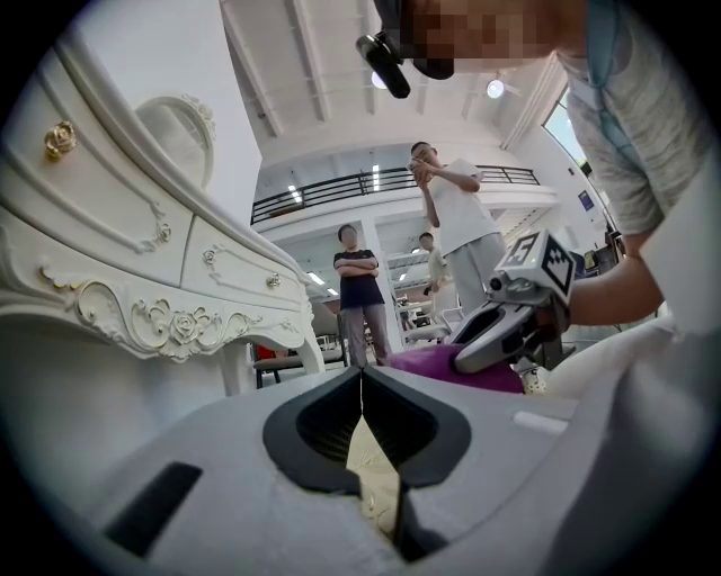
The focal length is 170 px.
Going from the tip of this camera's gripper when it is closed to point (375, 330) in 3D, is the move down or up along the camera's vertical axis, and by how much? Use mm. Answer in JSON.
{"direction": "down", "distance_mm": 309}

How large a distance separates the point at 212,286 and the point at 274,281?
0.491 ft

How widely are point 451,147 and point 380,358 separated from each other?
504.6cm

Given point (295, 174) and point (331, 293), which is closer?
point (295, 174)

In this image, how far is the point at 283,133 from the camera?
339.9cm

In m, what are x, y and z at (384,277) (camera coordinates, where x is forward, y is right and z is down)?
(2.506, 0.361, -0.113)

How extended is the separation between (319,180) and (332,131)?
1432 mm

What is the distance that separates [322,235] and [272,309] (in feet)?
10.179

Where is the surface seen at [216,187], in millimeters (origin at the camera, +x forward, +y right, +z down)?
(620, -703, -480)

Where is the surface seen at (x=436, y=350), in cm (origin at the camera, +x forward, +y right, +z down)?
(16.1, 7.8, 6.8)

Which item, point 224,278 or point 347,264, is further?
point 347,264

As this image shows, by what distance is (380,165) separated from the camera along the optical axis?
3543 mm

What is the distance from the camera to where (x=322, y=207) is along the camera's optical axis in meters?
2.974

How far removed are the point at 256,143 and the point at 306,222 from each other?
1.939m

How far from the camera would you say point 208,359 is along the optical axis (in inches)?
20.11

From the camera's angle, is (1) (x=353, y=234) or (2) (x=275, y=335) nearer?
(2) (x=275, y=335)

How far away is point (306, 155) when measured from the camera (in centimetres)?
344.7

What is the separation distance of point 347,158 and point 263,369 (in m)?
4.485

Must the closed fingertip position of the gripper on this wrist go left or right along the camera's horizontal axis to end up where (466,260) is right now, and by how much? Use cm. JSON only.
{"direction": "right", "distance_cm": 57.4}

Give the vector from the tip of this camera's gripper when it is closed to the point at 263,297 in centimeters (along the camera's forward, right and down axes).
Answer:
(22.5, -21.6, -2.6)

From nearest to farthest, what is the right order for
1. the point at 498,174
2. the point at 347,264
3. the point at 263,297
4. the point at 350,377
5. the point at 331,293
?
the point at 350,377, the point at 263,297, the point at 347,264, the point at 498,174, the point at 331,293

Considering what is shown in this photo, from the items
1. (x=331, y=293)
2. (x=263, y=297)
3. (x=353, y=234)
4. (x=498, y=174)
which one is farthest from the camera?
(x=331, y=293)

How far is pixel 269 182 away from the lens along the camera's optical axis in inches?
143.39

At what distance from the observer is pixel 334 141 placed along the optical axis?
11.102 feet

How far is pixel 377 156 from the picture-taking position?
11.517 ft

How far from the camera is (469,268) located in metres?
0.836

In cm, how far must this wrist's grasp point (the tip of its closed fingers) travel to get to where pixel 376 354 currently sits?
132.3
